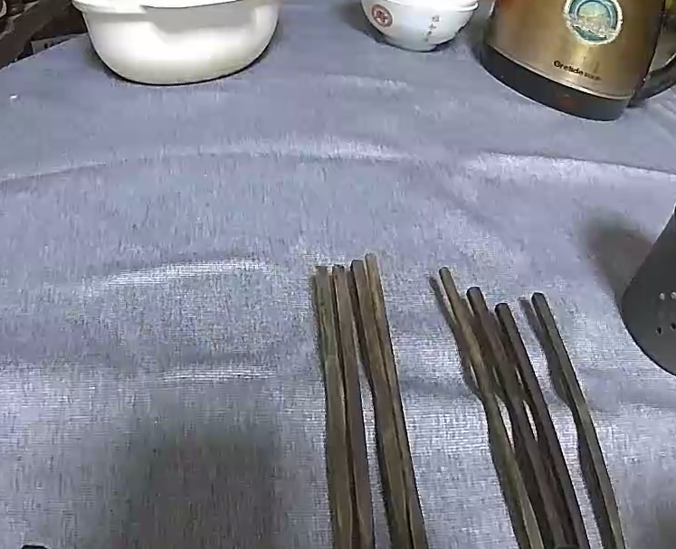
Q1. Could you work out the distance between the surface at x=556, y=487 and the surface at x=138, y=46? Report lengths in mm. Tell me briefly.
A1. Around 395 millimetres.

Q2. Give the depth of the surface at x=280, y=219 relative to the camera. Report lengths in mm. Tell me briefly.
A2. The camera is 307 millimetres from the surface at x=280, y=219.

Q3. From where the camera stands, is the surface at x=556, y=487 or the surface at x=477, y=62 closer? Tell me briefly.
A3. The surface at x=556, y=487 is nearer the lens.

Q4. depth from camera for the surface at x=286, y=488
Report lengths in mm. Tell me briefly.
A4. It's about 198 millimetres away.

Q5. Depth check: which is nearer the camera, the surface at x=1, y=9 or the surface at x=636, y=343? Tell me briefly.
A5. I'd say the surface at x=636, y=343.

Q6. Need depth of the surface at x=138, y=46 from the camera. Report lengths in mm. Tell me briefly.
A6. Roughly 380 millimetres.

